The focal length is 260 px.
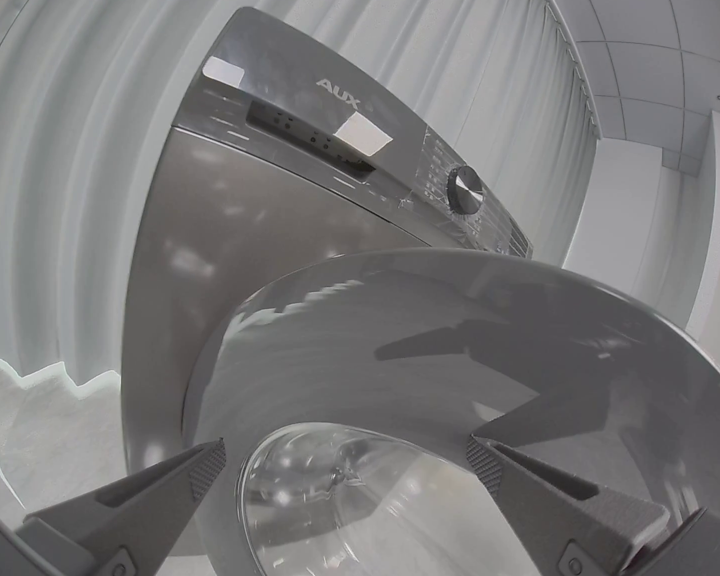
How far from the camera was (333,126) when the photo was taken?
0.200m

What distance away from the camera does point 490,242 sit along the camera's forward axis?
0.369 m

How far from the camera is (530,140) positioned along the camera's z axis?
128.5 cm

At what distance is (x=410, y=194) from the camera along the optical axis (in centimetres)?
26.6

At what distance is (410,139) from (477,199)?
0.390 ft

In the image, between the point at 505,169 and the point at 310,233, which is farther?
the point at 505,169

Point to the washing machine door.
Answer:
(512, 331)

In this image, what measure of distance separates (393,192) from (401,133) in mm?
61

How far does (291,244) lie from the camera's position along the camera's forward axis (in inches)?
8.93

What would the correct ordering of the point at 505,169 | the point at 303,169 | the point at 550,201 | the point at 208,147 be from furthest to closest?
the point at 550,201 > the point at 505,169 > the point at 303,169 > the point at 208,147

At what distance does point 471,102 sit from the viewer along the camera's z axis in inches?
37.50

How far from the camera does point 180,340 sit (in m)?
0.198

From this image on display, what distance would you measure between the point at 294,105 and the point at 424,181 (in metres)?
0.151

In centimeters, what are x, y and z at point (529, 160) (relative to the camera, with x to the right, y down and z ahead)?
(101.6, -77.3, 133.8)

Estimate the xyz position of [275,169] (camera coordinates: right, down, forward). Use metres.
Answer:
(-0.067, -0.097, 0.197)

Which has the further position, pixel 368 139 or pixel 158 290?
pixel 368 139

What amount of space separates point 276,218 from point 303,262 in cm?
4.8

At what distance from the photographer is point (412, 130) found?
0.819 feet
